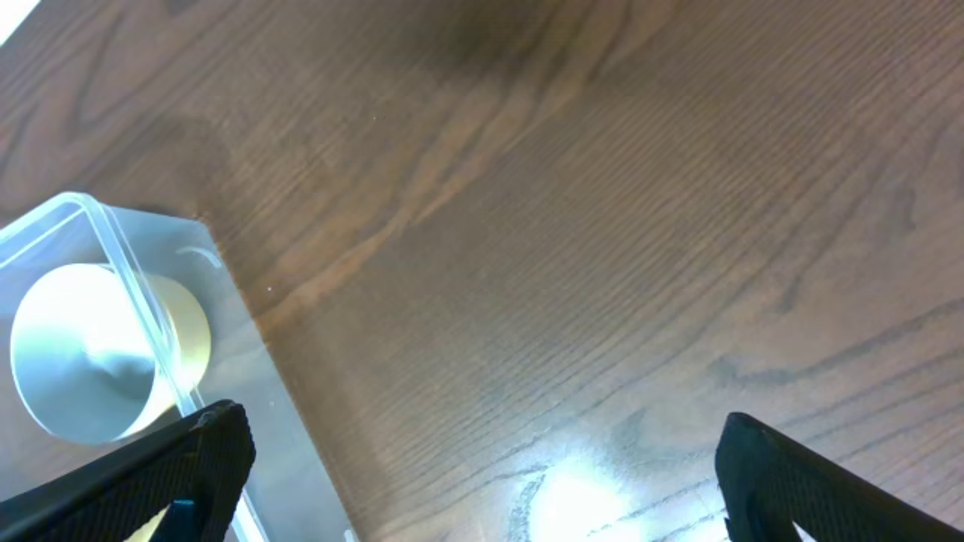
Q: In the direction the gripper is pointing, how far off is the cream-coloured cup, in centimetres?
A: 21.3 cm
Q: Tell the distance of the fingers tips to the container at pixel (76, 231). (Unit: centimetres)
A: 33.2 cm
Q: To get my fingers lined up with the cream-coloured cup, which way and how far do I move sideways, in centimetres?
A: 28.4 cm to the left
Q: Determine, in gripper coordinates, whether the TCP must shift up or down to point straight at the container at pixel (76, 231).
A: down
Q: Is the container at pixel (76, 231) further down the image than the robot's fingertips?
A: no
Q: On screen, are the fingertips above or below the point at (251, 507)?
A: above
